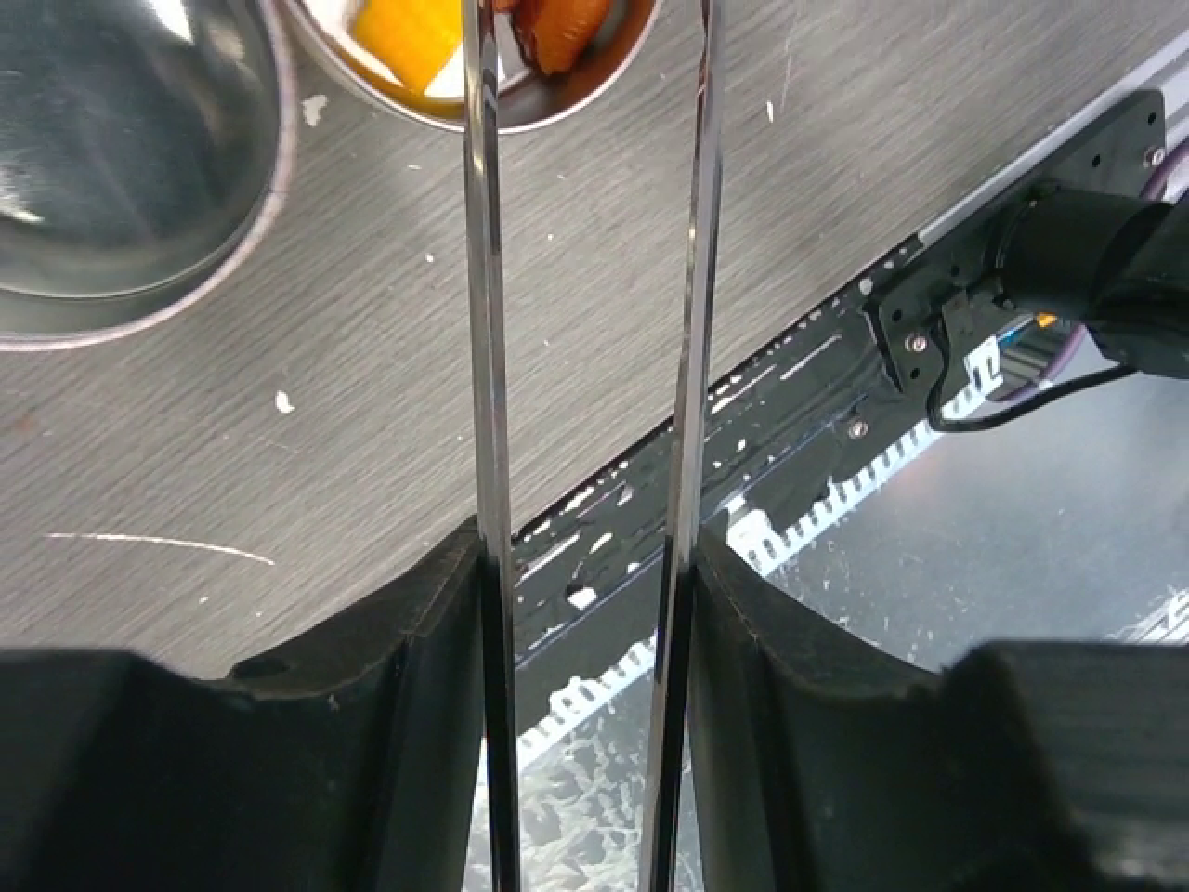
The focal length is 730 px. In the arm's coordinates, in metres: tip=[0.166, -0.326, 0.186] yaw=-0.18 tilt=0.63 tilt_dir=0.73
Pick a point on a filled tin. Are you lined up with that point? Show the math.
Filled tin: pixel (556, 110)
Where the gripper would land if it went straight down: (416, 338)
Error right in the picture ≈ 0.035 m
Error up in the picture ≈ 0.083 m
Picture right, in the arm's axes = (cos(yaw), sin(yaw)) = (cos(-0.18), sin(-0.18)) = (0.984, -0.179)
Picture up, in the arm's axes = (-sin(yaw), cos(yaw)) = (0.179, 0.984)
Move = error right · picture right + error up · picture up = 0.035 · (0.984, -0.179) + 0.083 · (0.179, 0.984) = (0.049, 0.075) m
Target = tip + move = (0.166, -0.326) + (0.049, 0.075) = (0.215, -0.251) m
Distance to move = √(0.049² + 0.075²) = 0.090 m
Lined up (within 0.02 m)? 0.090 ≥ 0.02, so no
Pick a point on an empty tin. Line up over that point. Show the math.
Empty tin: pixel (112, 131)
Where the gripper would land if it went straight down: (416, 338)
Error right in the picture ≈ -0.090 m
Error up in the picture ≈ 0.075 m
Picture right, in the arm's axes = (cos(yaw), sin(yaw)) = (cos(-0.18), sin(-0.18)) = (0.984, -0.179)
Picture up, in the arm's axes = (-sin(yaw), cos(yaw)) = (0.179, 0.984)
Move = error right · picture right + error up · picture up = -0.090 · (0.984, -0.179) + 0.075 · (0.179, 0.984) = (-0.075, 0.090) m
Target = tip + move = (0.166, -0.326) + (-0.075, 0.090) = (0.091, -0.236) m
Distance to move = √((-0.075)² + 0.090²) = 0.117 m
Already lined up (within 0.02 m)? 0.117 ≥ 0.02, so no
